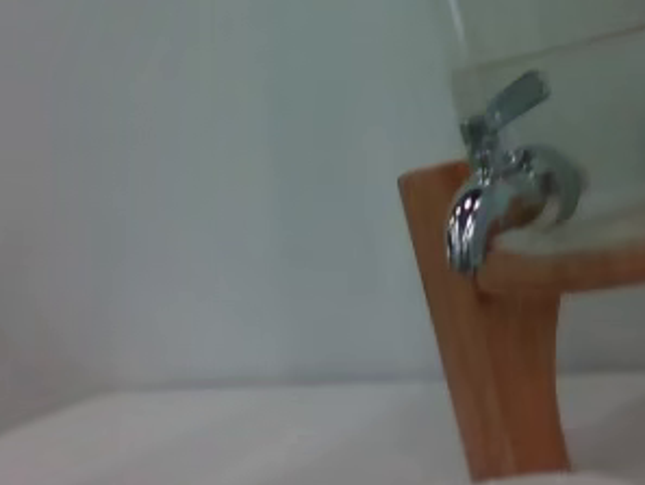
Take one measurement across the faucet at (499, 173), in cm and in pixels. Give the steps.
Real size ~ 4.6 cm
Edges: (469, 118), (528, 225)
Size in pixels = sqrt((528 - 469)**2 + (225 - 118)**2) = 122 px
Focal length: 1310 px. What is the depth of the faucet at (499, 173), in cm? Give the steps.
Depth = focal length * real size / size in pixels = 1310 * 4.6 / 122 = 49.4 cm
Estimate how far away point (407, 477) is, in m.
0.628
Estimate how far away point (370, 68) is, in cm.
78.3
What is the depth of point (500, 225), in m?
0.478
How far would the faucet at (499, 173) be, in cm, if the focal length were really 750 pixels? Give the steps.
Depth = focal length * real size / size in pixels = 750 * 4.6 / 122 = 28.3 cm
